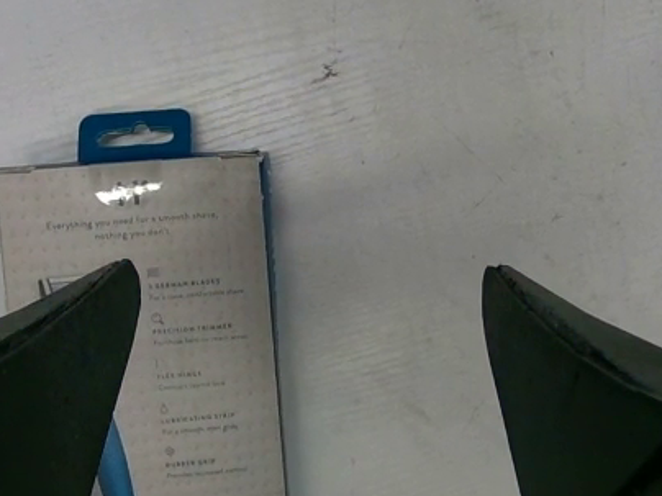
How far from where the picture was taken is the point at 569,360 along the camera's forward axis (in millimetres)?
97

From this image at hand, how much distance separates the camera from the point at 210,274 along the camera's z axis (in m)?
0.28

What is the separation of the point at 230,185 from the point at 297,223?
0.160ft

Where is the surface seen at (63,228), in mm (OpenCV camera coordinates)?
(-112, -8, 269)

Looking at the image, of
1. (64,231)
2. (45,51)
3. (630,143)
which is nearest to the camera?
(64,231)

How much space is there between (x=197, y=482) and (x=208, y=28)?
0.20 meters

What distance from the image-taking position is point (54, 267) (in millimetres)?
271

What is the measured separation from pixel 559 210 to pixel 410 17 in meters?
0.12

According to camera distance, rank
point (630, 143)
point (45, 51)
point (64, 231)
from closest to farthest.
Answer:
point (64, 231), point (45, 51), point (630, 143)

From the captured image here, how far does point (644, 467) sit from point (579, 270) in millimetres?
262

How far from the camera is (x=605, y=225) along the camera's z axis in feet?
1.04

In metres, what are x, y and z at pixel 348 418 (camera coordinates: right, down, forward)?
(0.009, 0.083, 0.324)

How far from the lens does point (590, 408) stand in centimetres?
9.0

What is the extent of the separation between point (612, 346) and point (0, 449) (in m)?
0.09

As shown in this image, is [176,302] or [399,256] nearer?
[176,302]

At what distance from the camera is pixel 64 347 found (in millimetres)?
109

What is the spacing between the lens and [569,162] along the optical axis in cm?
31.3

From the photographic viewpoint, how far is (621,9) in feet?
1.00

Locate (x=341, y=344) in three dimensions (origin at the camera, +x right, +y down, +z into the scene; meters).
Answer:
(0.005, 0.047, 0.319)

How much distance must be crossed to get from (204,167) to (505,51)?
6.08 inches

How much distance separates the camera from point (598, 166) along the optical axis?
0.31 meters

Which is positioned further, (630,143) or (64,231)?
(630,143)
